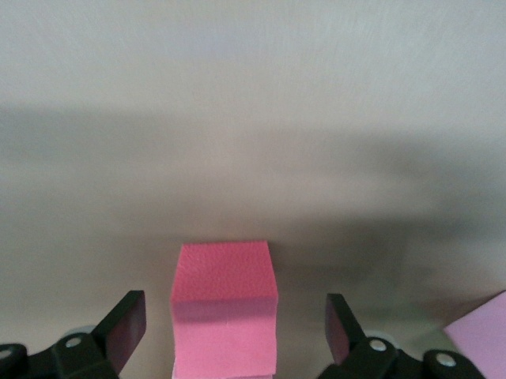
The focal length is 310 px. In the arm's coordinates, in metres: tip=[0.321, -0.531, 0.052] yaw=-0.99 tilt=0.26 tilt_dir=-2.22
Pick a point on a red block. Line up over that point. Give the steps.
Red block: at (225, 312)
Where the gripper would land: (236, 308)
Error right in the picture ≈ -0.006 m
Error up in the picture ≈ 0.002 m
Picture right, in the arm's axes = (cos(yaw), sin(yaw)) = (cos(-0.99), sin(-0.99)) = (0.549, -0.836)
Picture up, in the arm's axes = (-sin(yaw), cos(yaw)) = (0.836, 0.549)
Move = error right × picture right + error up × picture up = -0.006 × (0.549, -0.836) + 0.002 × (0.836, 0.549) = (-0.002, 0.006) m
New position = tip + move = (0.321, -0.531) + (-0.002, 0.006) = (0.319, -0.525) m
Length of the move = √((-0.002)² + 0.006²) = 0.006 m
Lined up before the move (within 0.02 m)? 0.006 < 0.02, so yes
